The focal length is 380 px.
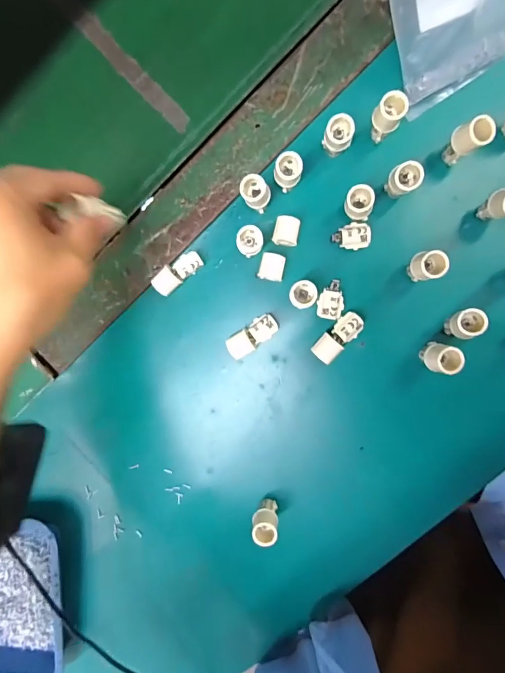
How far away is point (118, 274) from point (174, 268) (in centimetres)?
5.4

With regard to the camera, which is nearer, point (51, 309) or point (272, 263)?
point (51, 309)

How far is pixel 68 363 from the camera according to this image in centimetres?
34.1

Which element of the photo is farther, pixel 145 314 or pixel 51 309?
pixel 145 314

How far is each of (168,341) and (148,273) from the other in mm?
61

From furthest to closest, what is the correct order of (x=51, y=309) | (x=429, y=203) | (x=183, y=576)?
1. (x=183, y=576)
2. (x=429, y=203)
3. (x=51, y=309)

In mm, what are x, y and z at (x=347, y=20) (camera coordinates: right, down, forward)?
(74, -246, 295)

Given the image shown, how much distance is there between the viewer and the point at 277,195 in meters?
0.311

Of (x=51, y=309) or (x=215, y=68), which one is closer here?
(x=51, y=309)

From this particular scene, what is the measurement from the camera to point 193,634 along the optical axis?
0.349 m

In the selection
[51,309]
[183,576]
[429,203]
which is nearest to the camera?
[51,309]

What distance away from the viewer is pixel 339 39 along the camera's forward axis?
29.6 centimetres

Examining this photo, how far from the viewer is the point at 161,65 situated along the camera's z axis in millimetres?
325

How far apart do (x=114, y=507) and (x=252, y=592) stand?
5.66 inches

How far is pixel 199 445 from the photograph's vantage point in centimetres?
33.3

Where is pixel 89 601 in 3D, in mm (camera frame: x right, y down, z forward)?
(-151, 246, 352)

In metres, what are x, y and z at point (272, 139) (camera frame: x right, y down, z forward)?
(0.016, -0.159, 0.307)

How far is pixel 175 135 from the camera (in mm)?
327

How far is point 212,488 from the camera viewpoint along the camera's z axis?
333mm

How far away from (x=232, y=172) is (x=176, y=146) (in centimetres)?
5.8

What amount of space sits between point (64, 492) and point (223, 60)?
0.401 metres

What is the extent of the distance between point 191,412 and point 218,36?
320mm

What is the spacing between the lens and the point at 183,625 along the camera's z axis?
349 mm
